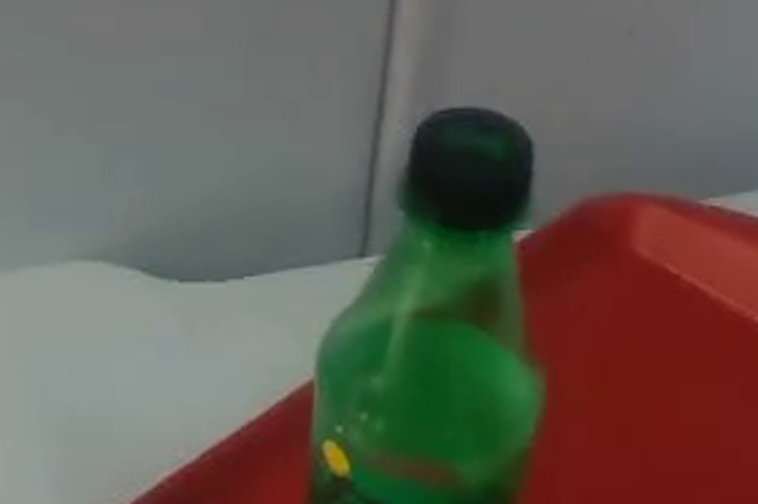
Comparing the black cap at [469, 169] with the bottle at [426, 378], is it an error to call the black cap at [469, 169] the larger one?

Yes.

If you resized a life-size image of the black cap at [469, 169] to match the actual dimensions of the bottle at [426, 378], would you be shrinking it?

No.

